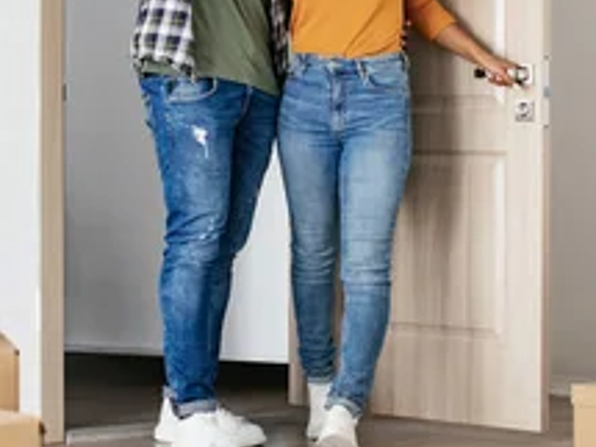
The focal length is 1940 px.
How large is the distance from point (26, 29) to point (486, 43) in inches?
42.3

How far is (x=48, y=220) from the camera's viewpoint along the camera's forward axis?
14.6ft

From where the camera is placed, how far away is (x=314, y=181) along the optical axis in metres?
4.35

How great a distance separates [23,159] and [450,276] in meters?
1.05

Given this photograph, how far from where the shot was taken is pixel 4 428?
2704 mm

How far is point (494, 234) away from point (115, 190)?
1.87m

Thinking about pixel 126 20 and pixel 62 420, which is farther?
pixel 126 20

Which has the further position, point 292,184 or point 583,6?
point 583,6

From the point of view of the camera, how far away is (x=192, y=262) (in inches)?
166

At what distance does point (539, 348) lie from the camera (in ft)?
14.8

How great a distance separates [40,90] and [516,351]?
4.14 ft

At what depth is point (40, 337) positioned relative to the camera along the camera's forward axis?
4469 millimetres

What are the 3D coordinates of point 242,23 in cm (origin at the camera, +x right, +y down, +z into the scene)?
(-12, -44, 428)

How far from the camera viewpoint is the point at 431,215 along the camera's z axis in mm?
4686

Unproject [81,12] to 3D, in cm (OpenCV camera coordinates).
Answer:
(-69, -67, 613)

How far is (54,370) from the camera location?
4.47 meters

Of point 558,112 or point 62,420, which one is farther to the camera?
point 558,112

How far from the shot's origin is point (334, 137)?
4.32 m

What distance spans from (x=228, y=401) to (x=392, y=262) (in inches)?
27.0

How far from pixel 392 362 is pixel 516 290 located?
0.40 m

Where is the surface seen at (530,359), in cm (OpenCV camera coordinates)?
(54, 31, 452)
